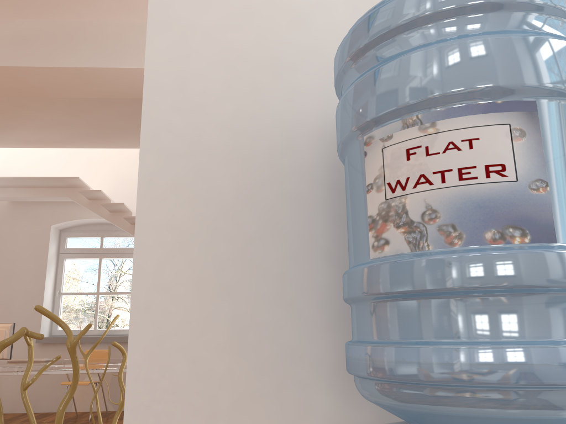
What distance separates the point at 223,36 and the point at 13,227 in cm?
739

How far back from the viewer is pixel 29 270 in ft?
23.5

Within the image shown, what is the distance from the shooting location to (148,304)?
35.8 inches

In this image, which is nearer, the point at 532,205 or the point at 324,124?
the point at 532,205

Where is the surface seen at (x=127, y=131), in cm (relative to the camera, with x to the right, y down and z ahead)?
(-186, -96, 587)

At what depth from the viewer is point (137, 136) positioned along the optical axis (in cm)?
602

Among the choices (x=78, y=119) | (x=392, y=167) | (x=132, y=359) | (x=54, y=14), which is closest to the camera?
(x=392, y=167)

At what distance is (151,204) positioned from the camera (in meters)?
0.95

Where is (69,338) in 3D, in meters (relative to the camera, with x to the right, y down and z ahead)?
(-0.48, 0.28, 1.10)

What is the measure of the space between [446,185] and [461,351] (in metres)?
0.18

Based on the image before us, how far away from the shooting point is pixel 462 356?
508 mm

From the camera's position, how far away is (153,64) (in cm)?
102

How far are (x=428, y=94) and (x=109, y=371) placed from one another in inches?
202

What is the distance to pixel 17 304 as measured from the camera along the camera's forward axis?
7.04 meters

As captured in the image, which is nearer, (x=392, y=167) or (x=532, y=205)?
(x=532, y=205)

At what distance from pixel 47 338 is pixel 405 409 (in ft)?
24.1

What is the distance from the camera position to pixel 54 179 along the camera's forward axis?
6392 millimetres

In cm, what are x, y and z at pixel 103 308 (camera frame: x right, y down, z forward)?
(-334, 180, 912)

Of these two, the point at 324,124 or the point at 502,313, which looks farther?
the point at 324,124

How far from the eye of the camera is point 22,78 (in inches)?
151

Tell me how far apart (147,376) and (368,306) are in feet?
1.54

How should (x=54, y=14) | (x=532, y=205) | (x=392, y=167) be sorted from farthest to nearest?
(x=54, y=14) > (x=392, y=167) > (x=532, y=205)

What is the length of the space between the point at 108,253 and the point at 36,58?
4404 mm
